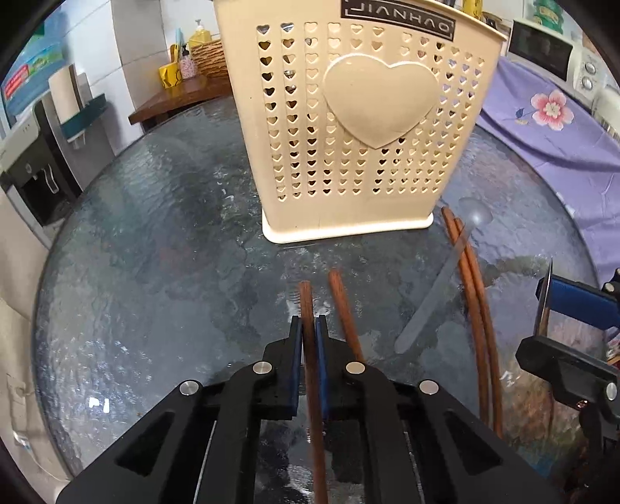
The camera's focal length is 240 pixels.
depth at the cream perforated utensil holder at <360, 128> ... 9.9 cm
